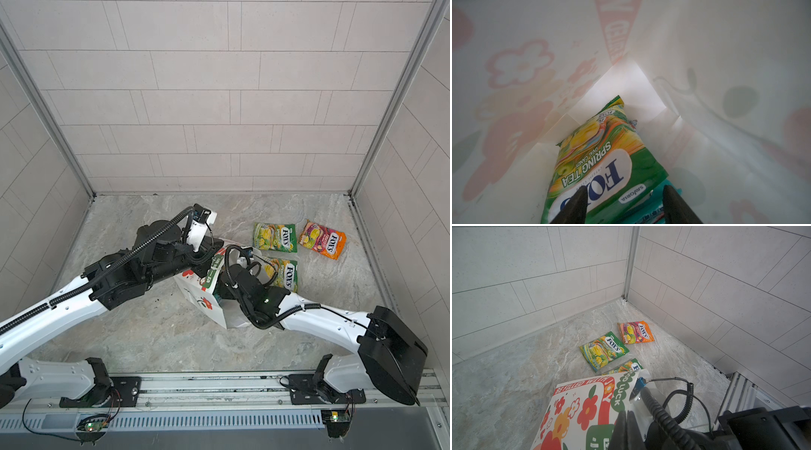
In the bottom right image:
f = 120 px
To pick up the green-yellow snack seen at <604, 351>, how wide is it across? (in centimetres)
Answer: The green-yellow snack seen at <604, 351>: about 11.6 centimetres.
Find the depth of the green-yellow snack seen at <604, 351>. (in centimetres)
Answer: It's roughly 50.2 centimetres from the lens.
